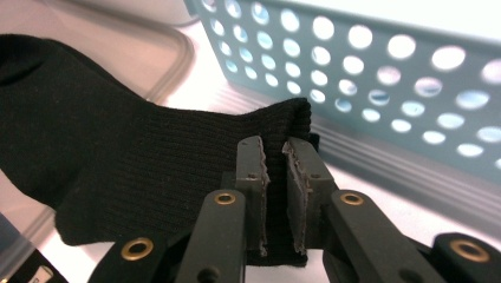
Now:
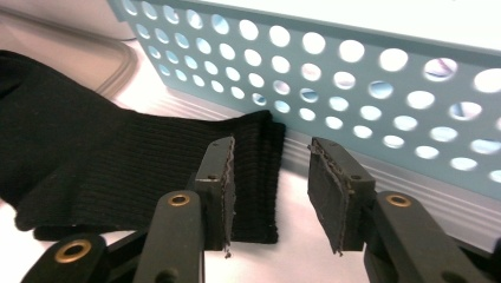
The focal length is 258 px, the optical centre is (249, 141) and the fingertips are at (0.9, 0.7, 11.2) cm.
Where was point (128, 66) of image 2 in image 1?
[186, 57]
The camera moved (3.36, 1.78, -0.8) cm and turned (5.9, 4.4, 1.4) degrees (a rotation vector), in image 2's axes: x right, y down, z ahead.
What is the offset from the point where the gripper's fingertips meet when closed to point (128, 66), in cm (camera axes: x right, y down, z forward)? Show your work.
In image 1: (186, 57)
Lens distortion: small
Corrected for the turn = (186, 57) rotated by (-5.9, -4.4, -1.4) degrees = (165, 86)
Disparity in x = 165 - 128 = 37 px
Pixels from centre = 165 - 249 = -84 px
Depth = (focal length * move right - pixels from centre * move ahead) / disparity = (258 * 3.36 - (-84) * (-0.8)) / 37 = (866.88 - 67.2) / 37 = 799.68 / 37 = 21.6 cm
Right of the camera ≈ -10.3 cm
Down from the camera ≈ -6.3 cm
Offset = (right, down, depth) - fingertips = (-10.3, -6.3, 21.6) - (0.9, 0.7, 11.2) = (-11.2, -7.0, 10.4) cm
Between the fingers? no
